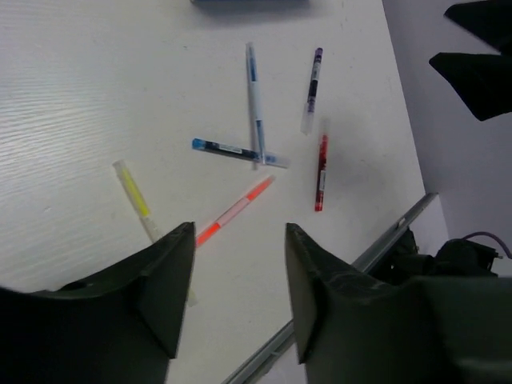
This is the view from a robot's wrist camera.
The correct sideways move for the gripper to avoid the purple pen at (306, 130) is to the left.
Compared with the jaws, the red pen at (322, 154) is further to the right in the image.
